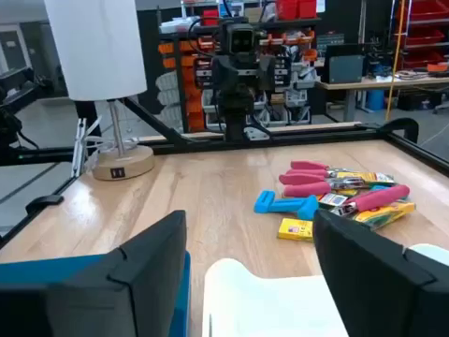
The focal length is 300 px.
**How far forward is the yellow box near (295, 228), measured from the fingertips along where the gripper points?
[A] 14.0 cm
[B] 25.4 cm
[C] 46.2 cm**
[B] 25.4 cm

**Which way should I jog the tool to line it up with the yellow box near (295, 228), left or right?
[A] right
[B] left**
[A] right

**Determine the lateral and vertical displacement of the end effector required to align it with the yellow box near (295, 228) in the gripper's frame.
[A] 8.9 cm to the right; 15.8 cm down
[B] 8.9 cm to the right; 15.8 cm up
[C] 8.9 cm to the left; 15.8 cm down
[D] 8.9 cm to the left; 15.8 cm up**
[A] 8.9 cm to the right; 15.8 cm down

